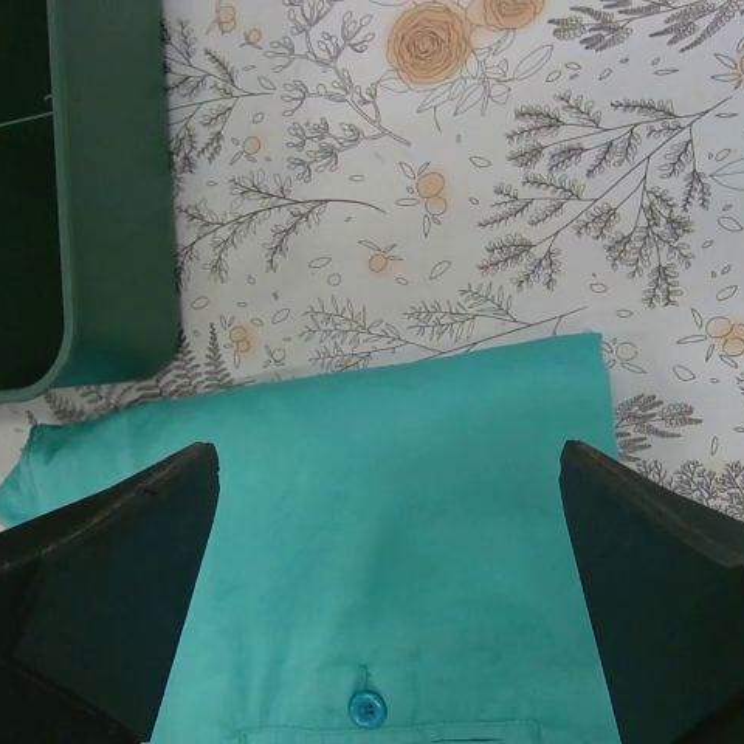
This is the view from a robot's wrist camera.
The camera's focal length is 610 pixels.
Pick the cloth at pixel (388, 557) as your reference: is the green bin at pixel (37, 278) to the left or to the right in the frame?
left

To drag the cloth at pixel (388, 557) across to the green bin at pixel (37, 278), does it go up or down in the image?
up

